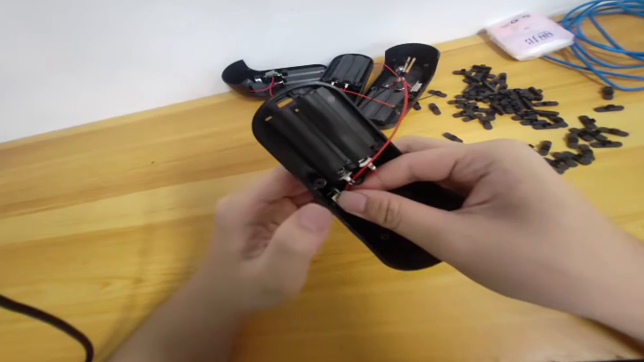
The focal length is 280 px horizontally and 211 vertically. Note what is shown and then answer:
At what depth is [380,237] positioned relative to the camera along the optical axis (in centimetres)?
15.9

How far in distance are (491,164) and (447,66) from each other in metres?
0.27

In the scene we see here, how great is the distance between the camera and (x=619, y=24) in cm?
30.0

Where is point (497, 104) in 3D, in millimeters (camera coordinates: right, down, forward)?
(184, -106, 285)

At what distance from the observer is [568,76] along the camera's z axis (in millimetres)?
281

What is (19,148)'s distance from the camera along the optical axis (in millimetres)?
407

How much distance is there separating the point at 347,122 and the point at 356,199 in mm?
54

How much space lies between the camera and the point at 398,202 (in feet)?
0.47

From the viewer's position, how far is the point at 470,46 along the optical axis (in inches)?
12.75

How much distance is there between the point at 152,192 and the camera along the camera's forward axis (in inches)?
13.74

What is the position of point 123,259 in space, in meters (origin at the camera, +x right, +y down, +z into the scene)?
(-0.209, 0.106, 0.320)

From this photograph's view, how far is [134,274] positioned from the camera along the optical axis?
1.017 feet

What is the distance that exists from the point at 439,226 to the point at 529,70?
0.31 m

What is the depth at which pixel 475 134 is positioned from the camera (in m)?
0.28

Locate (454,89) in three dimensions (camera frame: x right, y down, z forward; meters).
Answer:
(0.152, -0.138, 0.305)
